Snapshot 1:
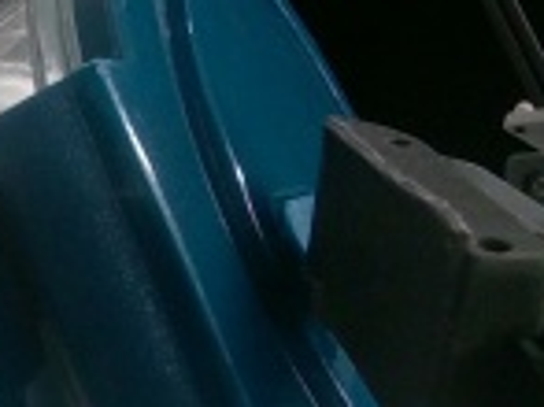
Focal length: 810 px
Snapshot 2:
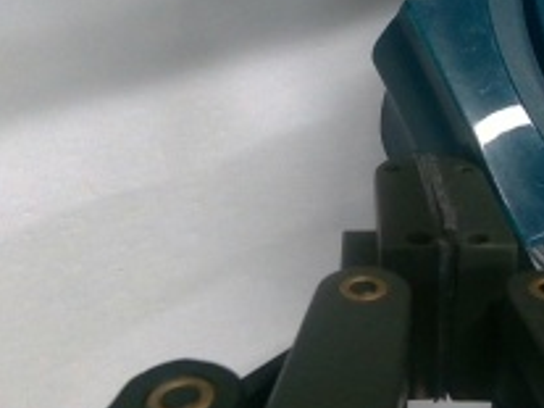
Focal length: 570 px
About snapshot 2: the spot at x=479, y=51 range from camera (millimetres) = 98
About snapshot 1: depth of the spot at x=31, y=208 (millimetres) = 100
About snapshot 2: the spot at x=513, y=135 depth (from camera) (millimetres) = 87
